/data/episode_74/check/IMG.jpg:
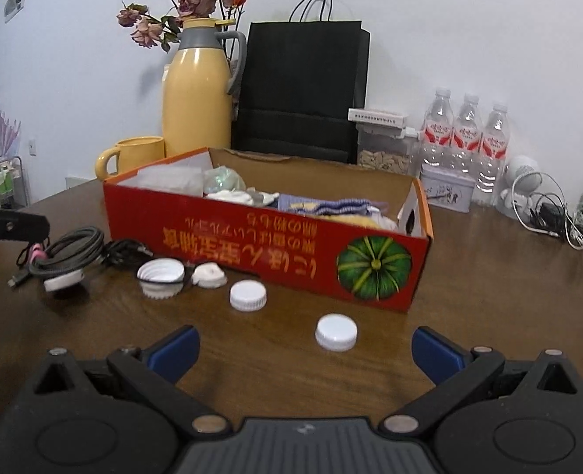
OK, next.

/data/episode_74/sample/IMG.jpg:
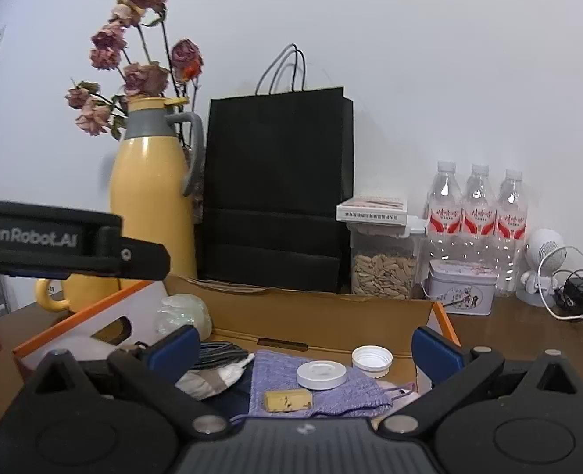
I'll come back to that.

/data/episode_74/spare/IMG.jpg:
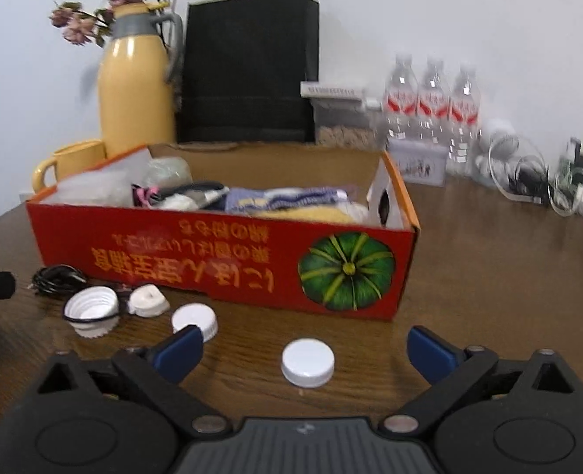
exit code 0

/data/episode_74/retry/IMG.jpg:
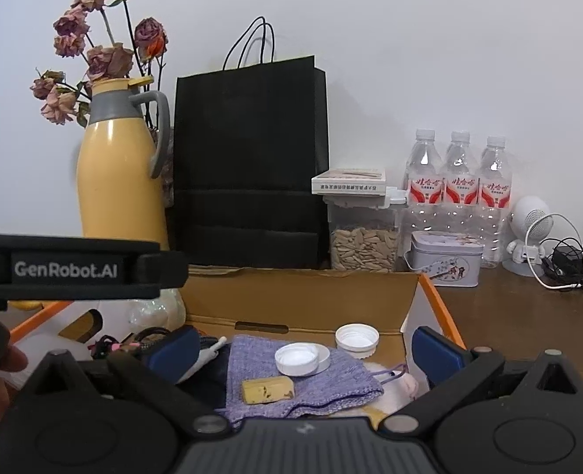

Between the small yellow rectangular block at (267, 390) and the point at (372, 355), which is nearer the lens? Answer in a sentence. Looking at the point at (372, 355) and the small yellow rectangular block at (267, 390), the camera sits closer to the small yellow rectangular block at (267, 390).
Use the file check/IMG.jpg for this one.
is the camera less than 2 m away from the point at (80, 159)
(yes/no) yes
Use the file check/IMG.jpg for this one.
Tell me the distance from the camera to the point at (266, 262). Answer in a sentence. By my estimate, the point at (266, 262) is 0.276 m from the camera.
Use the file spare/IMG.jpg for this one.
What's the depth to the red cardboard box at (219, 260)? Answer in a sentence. The z-distance from the camera to the red cardboard box at (219, 260) is 0.207 m.
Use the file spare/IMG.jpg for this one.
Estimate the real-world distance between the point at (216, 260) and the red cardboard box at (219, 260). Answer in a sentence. Between the point at (216, 260) and the red cardboard box at (219, 260), the distance is 0.003 m.
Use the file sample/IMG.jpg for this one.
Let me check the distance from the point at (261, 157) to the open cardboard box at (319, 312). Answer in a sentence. Going straight from the point at (261, 157) to the open cardboard box at (319, 312) covers 0.292 m.
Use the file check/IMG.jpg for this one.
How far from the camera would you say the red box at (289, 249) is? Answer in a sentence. By my estimate, the red box at (289, 249) is 0.263 m from the camera.
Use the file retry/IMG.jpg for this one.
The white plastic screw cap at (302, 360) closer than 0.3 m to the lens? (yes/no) yes
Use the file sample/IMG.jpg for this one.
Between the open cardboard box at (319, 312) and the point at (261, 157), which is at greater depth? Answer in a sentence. Looking at the open cardboard box at (319, 312) and the point at (261, 157), the one further back is the point at (261, 157).
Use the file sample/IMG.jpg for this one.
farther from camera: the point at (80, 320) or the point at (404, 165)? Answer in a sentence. Of the point at (80, 320) and the point at (404, 165), the more distant from the viewpoint is the point at (404, 165).
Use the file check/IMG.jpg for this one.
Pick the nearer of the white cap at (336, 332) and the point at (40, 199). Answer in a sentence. Checking the white cap at (336, 332) against the point at (40, 199), the one with less depth is the white cap at (336, 332).
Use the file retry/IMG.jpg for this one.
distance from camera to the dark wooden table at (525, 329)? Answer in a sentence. The image puts the dark wooden table at (525, 329) at a depth of 0.296 m.
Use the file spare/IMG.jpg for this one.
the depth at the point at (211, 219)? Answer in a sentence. Along the camera's viewing axis, the point at (211, 219) is 0.193 m out.
